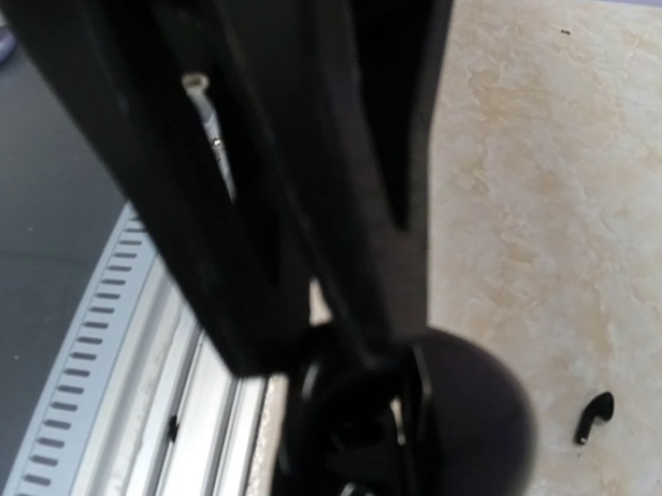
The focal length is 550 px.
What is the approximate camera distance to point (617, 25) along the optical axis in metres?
0.52

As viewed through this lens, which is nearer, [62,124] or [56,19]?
[56,19]

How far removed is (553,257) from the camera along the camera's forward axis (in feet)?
1.08

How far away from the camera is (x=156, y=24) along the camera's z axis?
7.5cm

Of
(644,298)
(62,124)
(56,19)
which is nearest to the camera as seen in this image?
(56,19)

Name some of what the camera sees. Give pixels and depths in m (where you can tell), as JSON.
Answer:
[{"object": "glossy black earbud", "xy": [593, 417], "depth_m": 0.260}, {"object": "round black charging case", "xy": [476, 420]}]

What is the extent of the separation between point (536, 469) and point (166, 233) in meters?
0.24

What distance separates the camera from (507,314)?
30.6 cm

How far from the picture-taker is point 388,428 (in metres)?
0.09

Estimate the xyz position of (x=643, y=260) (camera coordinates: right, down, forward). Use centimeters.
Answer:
(20.1, 0.8, 32.4)

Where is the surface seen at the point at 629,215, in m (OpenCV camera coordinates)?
(0.205, -0.023, 0.349)

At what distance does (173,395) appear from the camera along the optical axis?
0.936 ft

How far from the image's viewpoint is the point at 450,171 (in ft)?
1.26

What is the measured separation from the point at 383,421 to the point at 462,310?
0.23 meters

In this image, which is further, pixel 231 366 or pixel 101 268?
pixel 101 268

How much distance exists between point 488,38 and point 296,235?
512 millimetres

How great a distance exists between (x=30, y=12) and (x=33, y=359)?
0.956 ft

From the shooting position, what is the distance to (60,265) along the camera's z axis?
1.139ft
